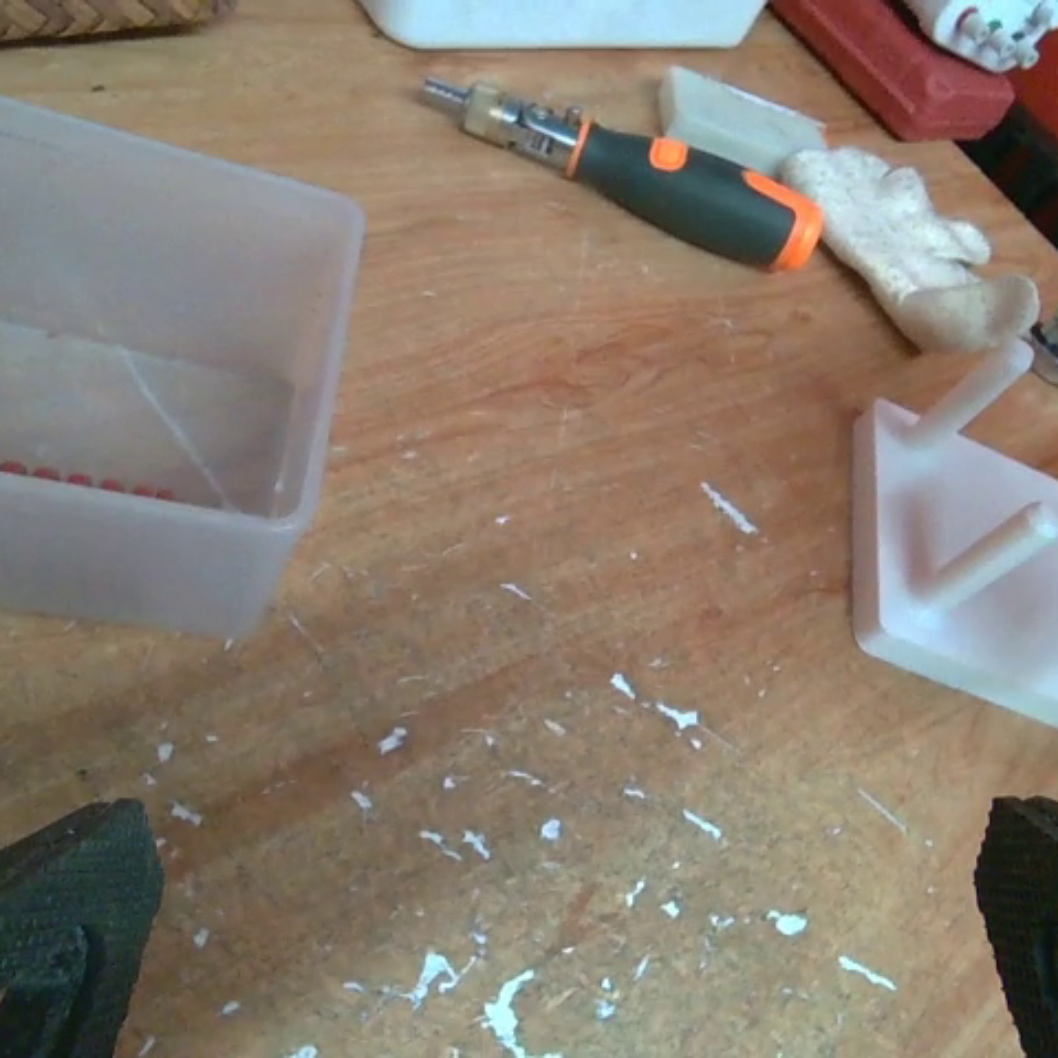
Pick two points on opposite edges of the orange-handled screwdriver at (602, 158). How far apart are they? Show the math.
Real size ≈ 18.7 cm
Edge pixels: (426, 88), (815, 244)
Size in the image = √((815 - 426)² + (244 - 88)²) = 419 px
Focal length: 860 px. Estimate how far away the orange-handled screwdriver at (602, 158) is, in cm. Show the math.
Depth = focal length × real size / size in the image = 860 × 18.7 / 419 = 38.4 cm
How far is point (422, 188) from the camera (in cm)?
35.6
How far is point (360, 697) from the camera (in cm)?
23.5
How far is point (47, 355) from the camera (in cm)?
25.3
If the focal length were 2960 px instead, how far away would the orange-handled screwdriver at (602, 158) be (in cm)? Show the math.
Depth = focal length × real size / size in the image = 2960 × 18.7 / 419 = 132.1 cm
